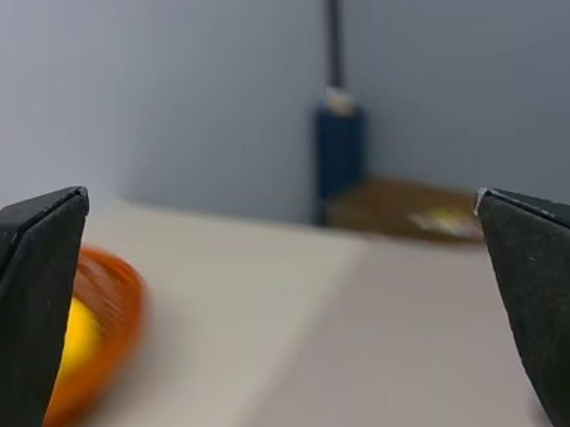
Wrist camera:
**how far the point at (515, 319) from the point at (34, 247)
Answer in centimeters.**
7.3 centimeters

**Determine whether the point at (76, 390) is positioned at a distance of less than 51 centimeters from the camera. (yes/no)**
yes

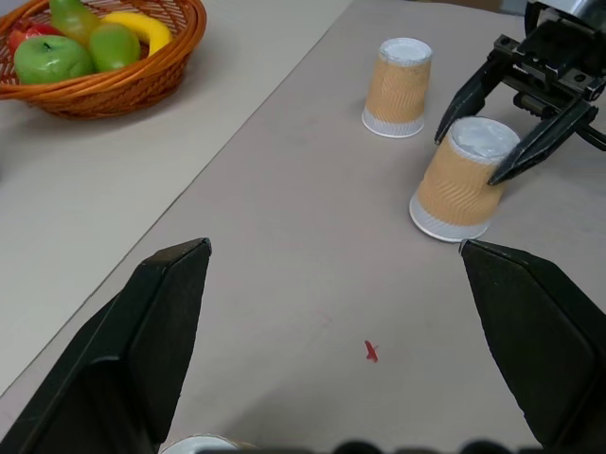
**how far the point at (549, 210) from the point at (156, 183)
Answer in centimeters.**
36.6 centimeters

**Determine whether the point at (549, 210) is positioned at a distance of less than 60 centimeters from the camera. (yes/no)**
yes

